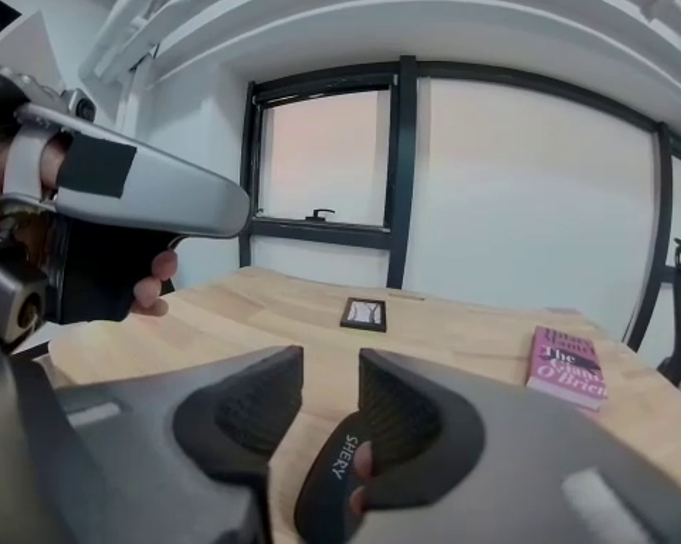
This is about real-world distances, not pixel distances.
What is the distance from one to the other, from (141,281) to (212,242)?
45.82 inches

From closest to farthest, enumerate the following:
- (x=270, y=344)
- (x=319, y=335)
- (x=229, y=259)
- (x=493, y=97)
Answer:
(x=270, y=344), (x=319, y=335), (x=493, y=97), (x=229, y=259)

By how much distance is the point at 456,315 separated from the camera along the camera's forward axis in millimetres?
604

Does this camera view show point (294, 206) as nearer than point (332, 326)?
No

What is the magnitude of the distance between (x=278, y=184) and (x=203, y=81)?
0.762m

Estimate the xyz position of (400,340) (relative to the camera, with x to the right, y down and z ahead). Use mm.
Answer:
(138, 160, 484)

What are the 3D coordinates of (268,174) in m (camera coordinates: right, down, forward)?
(-0.435, -0.581, 1.167)

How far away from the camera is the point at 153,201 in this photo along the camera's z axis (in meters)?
0.059

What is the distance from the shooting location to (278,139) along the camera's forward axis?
3.551 ft

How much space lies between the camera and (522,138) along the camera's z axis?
0.734 m

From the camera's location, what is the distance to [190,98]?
0.826 metres

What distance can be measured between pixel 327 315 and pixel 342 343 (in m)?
0.129

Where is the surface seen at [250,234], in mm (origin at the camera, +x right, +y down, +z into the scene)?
(-565, -227, 1263)

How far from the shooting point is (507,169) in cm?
80.5

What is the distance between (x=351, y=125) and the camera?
3.116 feet

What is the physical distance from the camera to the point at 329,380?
1.177 ft

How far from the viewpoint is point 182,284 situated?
116.7 cm

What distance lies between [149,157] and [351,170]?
3.583 ft

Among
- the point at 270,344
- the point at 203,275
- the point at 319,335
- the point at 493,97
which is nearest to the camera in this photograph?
the point at 270,344

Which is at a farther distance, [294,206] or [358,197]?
[294,206]

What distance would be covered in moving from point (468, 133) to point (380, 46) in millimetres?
590

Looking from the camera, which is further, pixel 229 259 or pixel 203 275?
pixel 229 259

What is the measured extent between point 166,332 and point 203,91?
1223 millimetres
